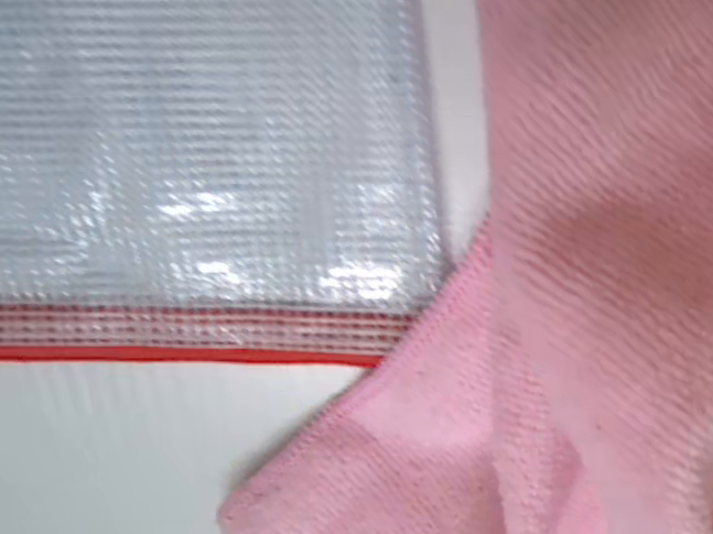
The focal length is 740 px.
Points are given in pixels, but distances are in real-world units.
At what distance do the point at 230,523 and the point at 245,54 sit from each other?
121 millimetres

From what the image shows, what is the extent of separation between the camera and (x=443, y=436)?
0.204 m

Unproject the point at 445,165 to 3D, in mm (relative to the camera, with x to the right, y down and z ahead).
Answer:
(22, -22, 180)

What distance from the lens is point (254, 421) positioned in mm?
224

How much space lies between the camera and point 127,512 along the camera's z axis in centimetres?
25.0

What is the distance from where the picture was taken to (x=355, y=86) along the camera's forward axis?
18.1 centimetres

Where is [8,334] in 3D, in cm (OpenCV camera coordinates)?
(-8.4, 1.8, 23.6)

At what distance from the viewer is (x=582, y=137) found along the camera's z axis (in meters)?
0.147

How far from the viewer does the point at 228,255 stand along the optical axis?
20.7cm

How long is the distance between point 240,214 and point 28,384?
8.1cm

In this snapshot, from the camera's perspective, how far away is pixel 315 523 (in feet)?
0.722

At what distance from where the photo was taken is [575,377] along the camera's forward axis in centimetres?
14.2

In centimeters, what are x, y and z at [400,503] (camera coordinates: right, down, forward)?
(1.3, 6.2, 21.2)

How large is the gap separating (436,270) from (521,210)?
0.145ft

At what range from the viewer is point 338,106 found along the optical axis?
0.184 m
